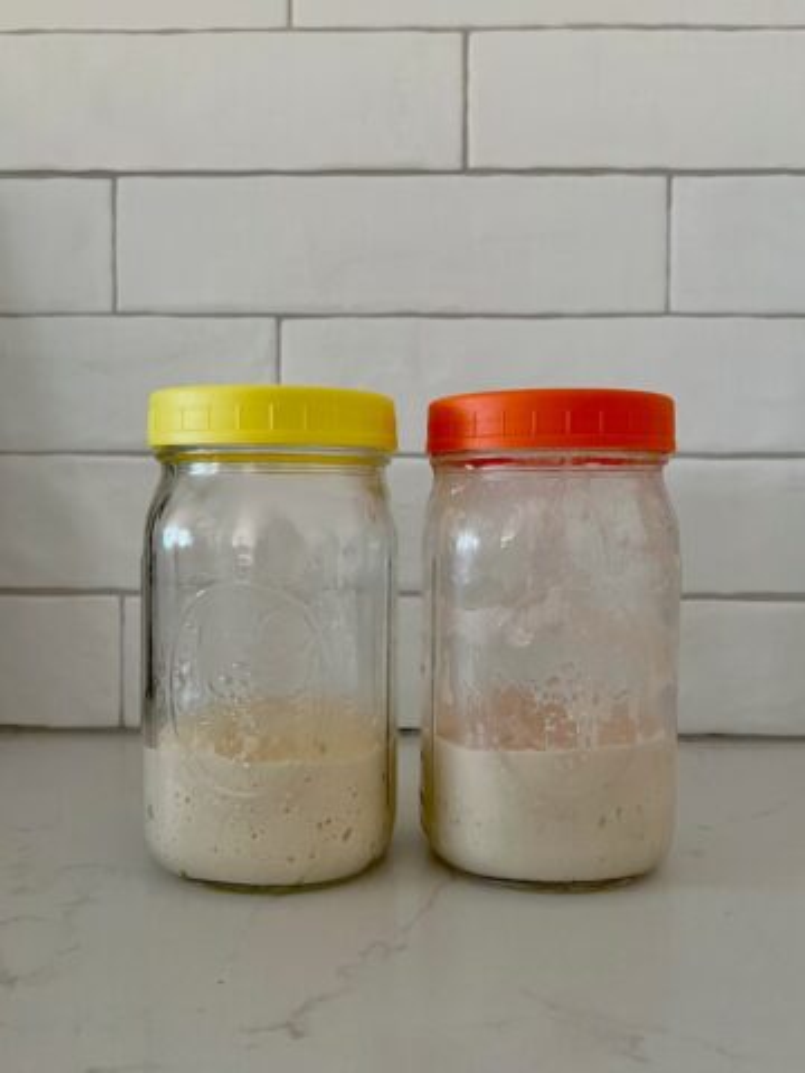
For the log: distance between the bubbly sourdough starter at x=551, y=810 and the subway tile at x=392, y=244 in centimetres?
34.4
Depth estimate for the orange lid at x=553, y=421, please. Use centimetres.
62.8
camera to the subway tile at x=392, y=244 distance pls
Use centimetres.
86.9
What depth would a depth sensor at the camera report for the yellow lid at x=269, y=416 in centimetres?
61.9
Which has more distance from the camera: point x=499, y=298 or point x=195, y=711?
point x=499, y=298
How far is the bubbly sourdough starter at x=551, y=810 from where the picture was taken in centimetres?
63.7
